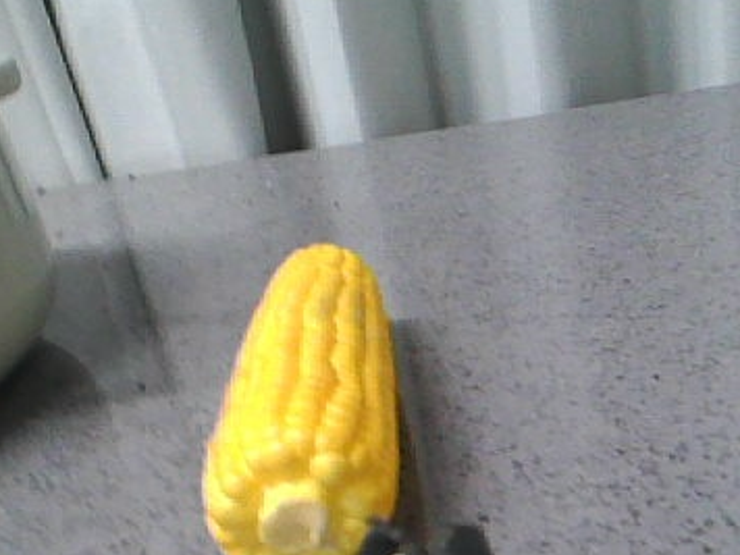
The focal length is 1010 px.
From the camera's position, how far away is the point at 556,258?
430 millimetres

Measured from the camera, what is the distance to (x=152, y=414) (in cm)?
36.8

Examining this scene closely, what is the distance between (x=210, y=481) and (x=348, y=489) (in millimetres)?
34

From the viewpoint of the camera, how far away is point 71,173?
71.6cm

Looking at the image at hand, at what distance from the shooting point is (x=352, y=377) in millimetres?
266

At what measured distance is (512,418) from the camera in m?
0.317

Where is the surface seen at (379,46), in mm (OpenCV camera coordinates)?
(6, -149, 665)

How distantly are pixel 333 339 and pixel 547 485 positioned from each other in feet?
0.238

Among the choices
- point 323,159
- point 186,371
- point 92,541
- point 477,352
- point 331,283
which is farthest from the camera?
point 323,159

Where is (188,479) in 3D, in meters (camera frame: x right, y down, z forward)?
(-0.057, 0.064, 0.321)

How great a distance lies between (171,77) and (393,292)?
31.0 cm

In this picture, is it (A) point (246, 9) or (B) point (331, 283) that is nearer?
(B) point (331, 283)

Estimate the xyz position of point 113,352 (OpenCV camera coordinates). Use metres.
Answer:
(-0.107, 0.031, 0.430)

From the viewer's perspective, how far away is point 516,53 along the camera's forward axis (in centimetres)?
65.6

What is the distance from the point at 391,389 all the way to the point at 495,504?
0.045m

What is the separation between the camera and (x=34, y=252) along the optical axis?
40.6cm

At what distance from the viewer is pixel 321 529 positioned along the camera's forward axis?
0.241 meters

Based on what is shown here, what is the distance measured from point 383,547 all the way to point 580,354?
25.9 centimetres

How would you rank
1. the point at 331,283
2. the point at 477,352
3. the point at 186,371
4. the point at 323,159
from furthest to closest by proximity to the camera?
1. the point at 323,159
2. the point at 186,371
3. the point at 477,352
4. the point at 331,283

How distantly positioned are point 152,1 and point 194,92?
0.061 meters

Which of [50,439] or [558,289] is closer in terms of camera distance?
[50,439]

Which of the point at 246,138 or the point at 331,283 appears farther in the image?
the point at 246,138

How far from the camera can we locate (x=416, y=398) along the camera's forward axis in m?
0.341
